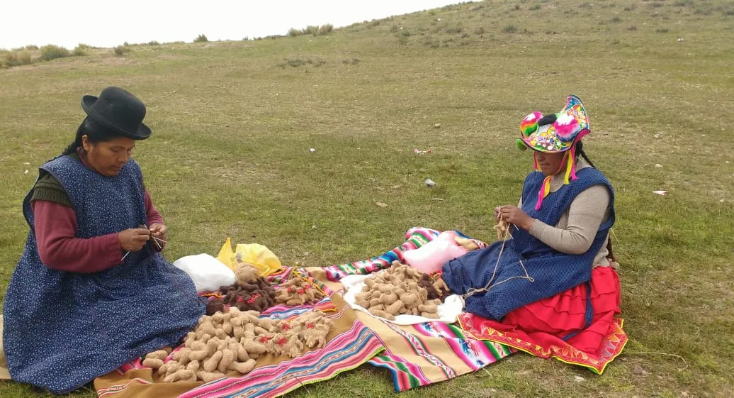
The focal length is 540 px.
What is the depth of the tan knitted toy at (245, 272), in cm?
433.6
